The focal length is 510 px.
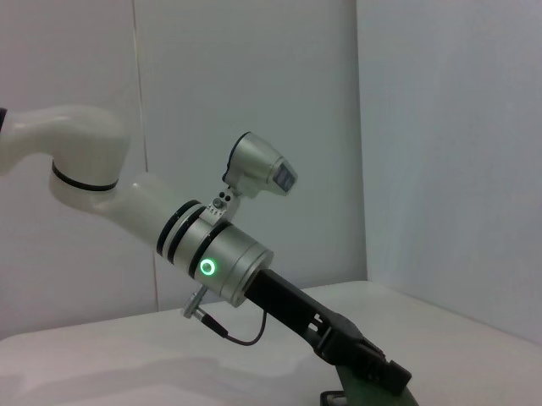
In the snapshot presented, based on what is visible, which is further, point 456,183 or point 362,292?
point 362,292

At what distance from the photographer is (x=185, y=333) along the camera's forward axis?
70.7cm

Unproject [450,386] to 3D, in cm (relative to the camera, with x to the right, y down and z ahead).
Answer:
(17.5, 18.4, 52.1)

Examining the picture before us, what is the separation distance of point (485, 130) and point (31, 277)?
64.4cm

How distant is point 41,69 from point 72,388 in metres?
0.426

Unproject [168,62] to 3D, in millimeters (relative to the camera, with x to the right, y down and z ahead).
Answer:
(-162, -213, 768)

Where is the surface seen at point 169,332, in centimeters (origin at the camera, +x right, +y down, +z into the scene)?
(-14.8, 17.8, 71.3)

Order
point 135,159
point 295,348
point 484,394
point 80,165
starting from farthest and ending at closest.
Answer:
point 135,159, point 295,348, point 484,394, point 80,165

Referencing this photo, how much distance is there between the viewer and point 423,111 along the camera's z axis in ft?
2.384

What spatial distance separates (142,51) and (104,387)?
1.527 ft

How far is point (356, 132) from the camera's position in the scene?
2.931 feet

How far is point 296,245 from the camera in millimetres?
889

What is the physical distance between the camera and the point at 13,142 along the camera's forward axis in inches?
15.57

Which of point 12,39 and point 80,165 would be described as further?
point 12,39

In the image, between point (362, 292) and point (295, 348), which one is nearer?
point (295, 348)

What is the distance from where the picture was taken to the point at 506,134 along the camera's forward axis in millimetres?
604

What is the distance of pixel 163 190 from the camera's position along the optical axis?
1.503 feet

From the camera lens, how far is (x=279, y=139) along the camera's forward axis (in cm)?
84.9

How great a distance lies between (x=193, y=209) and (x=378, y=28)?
502 mm

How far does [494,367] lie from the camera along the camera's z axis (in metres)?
0.558

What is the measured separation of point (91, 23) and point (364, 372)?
597 millimetres

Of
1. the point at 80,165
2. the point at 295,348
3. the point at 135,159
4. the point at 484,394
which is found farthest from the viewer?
the point at 135,159

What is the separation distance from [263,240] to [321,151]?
182 millimetres
